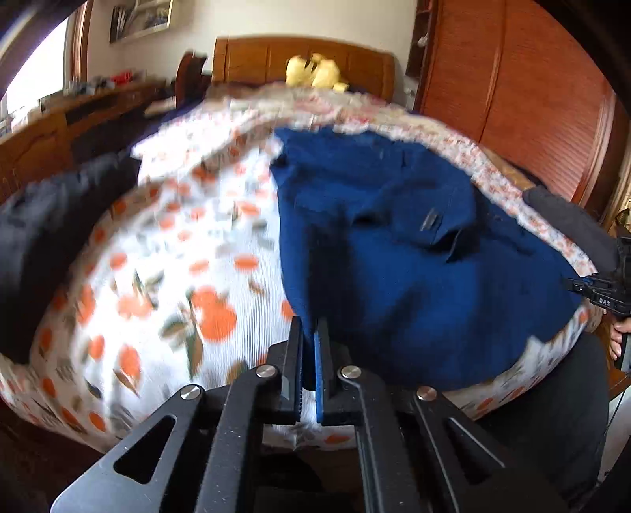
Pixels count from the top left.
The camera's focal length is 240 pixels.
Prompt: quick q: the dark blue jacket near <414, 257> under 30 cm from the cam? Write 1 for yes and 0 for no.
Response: 1

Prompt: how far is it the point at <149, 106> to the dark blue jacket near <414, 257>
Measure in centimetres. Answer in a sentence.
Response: As the crow flies, the point at <149, 106> to the dark blue jacket near <414, 257> is 184.5 cm.

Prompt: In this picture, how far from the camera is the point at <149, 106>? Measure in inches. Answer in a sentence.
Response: From the viewpoint of this photo, the point at <149, 106> is 44.2 in away.

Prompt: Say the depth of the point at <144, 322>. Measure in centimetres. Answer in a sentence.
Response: Measured from the camera, the point at <144, 322> is 14.1 cm away.

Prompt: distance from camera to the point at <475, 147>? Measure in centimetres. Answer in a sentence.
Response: Looking through the camera, the point at <475, 147> is about 73.7 cm away.

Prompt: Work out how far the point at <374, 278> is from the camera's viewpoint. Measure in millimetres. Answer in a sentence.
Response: From the viewpoint of this photo, the point at <374, 278> is 190 mm away.

